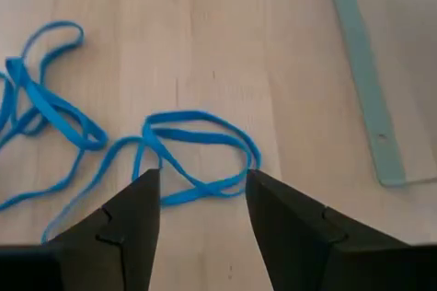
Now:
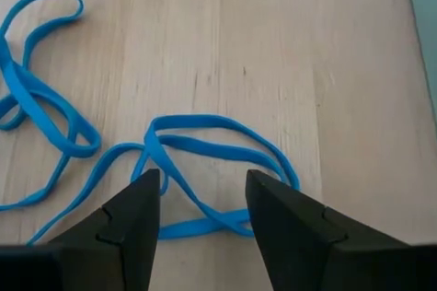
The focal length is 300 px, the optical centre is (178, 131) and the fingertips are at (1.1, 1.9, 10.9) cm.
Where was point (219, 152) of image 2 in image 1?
[201, 138]
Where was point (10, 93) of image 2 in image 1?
[33, 106]
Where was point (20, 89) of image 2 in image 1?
[42, 102]
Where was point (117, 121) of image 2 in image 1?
[118, 120]
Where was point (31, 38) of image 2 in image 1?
[43, 61]
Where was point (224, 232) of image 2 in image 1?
[209, 197]
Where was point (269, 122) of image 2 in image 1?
[235, 112]
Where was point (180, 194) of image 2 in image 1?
[174, 172]
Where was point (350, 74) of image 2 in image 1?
[294, 71]
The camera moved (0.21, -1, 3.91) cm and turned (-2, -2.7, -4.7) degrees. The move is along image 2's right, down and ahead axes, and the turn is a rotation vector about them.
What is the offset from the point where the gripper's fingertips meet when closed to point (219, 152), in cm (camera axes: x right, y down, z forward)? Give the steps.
In image 1: (201, 138)
Lens distortion: small
Without the rotation = (201, 138) rotated by (2, 2.7, 4.7) degrees = (215, 130)
Parallax in y = 130 - 152 = -22 px
Pixels from centre = 130 - 131 = -1 px
Depth = (focal length · move down - pixels from centre · move ahead) / parallax = (300 · (-1) - (-1) · 3.91) / (-22) = (-300 - (-3.91)) / (-22) = -296.09 / (-22) = 13.5 cm
Right of the camera = (x - centre x) · depth / focal length = (219 - 178) · 13.5 / 300 = 1.8 cm
Down from the camera = (y - centre y) · depth / focal length = (152 - 131) · 13.5 / 300 = 0.9 cm
From the fingertips = (right, down, depth) - fingertips = (1.8, 0.9, 13.5) - (1.1, 1.9, 10.9) = (0.7, -1.0, 2.6) cm
Would the fingertips close on that exact spot? no
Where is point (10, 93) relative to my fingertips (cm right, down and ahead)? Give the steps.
In image 1: (33, 106)
Lens distortion: small
Without the rotation = (33, 106) rotated by (2, 2.7, 4.7) degrees = (52, 85)
Parallax in x = 52 - 10 = 42 px
Pixels from centre = 52 - 178 = -126 px
Depth = (focal length · move right - pixels from centre · move ahead) / parallax = (300 · 0.21 - (-126) · 3.91) / 42 = (63 - (-492.66)) / 42 = 555.66 / 42 = 13.2 cm
Right of the camera = (x - centre x) · depth / focal length = (10 - 178) · 13.2 / 300 = -7.4 cm
Down from the camera = (y - centre y) · depth / focal length = (93 - 131) · 13.2 / 300 = -1.7 cm
From the fingertips = (right, down, depth) - fingertips = (-7.4, -1.7, 13.2) - (1.1, 1.9, 10.9) = (-8.5, -3.6, 2.3) cm
Would the fingertips close on that exact spot? no
